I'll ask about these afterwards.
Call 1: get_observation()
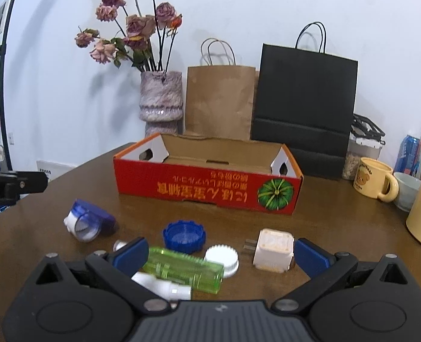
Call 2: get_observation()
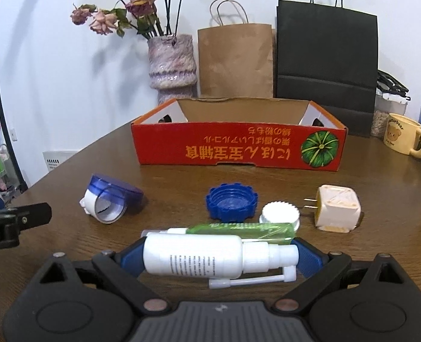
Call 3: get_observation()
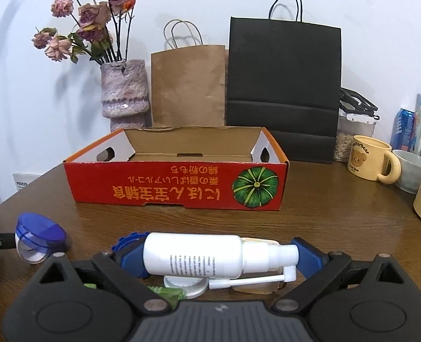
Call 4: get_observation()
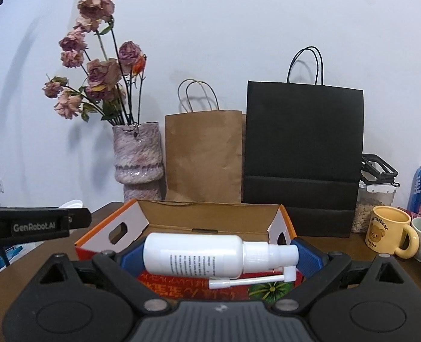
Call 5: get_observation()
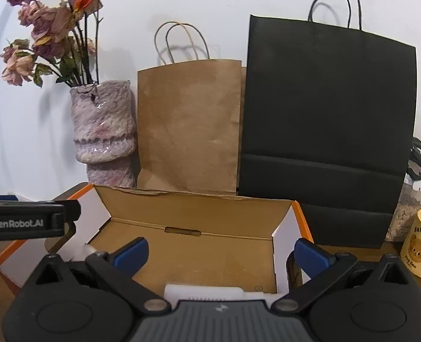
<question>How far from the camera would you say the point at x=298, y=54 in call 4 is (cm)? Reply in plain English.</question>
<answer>The depth is 47.3 cm.</answer>
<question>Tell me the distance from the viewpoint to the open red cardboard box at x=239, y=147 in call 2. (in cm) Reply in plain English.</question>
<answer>I'd estimate 31.9 cm.</answer>
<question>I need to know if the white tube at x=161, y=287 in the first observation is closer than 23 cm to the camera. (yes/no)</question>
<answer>yes</answer>
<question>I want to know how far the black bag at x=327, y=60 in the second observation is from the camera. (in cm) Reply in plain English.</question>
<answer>42.3 cm.</answer>
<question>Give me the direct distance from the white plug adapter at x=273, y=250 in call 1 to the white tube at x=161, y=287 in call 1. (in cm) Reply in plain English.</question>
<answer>The distance is about 12.5 cm.</answer>
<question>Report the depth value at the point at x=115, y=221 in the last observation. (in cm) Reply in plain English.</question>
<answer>Approximately 35.7 cm.</answer>
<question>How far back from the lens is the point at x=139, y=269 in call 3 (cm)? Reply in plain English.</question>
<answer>Depth: 10.5 cm.</answer>
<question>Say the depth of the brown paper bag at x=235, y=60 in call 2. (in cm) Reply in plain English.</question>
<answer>It's 52.8 cm away.</answer>
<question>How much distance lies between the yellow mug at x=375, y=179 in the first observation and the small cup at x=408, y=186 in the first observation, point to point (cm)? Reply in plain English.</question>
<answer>Looks like 8.9 cm.</answer>
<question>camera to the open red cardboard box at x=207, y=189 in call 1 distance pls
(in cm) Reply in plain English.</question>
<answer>Its depth is about 36.5 cm.</answer>
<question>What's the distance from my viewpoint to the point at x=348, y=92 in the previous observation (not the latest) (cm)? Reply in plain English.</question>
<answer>The camera is 37.4 cm from the point at x=348, y=92 in the previous observation (not the latest).</answer>
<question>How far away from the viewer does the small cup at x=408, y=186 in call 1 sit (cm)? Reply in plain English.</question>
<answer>Around 35.1 cm.</answer>
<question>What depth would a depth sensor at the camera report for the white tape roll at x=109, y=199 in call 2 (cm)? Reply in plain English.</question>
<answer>Depth: 21.2 cm.</answer>
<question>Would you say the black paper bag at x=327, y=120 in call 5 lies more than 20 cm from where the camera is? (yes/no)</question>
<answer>yes</answer>
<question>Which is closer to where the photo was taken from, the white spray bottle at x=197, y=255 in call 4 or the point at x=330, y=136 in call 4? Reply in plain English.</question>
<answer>Going with the white spray bottle at x=197, y=255 in call 4.</answer>
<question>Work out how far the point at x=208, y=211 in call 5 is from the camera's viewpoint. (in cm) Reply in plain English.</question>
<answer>Its depth is about 32.1 cm.</answer>
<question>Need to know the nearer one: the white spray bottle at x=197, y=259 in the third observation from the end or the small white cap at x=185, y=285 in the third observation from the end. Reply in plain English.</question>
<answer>Going with the white spray bottle.</answer>
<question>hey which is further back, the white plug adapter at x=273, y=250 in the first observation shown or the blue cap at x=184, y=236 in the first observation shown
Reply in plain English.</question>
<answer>The blue cap is further away.</answer>
